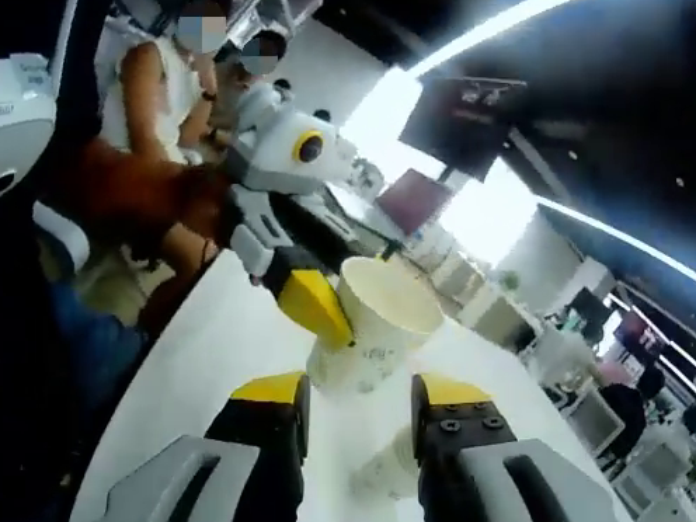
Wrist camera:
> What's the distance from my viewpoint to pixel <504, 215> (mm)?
It's roughly 5327 millimetres from the lens.
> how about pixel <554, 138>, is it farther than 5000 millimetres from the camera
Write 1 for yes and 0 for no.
0
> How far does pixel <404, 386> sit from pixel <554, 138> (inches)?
Approximately 158.2 inches.
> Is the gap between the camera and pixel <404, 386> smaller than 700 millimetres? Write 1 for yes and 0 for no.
1
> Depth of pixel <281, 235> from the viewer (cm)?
Roughly 18.3 centimetres from the viewpoint.
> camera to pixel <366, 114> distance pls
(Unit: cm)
437.0 centimetres from the camera.
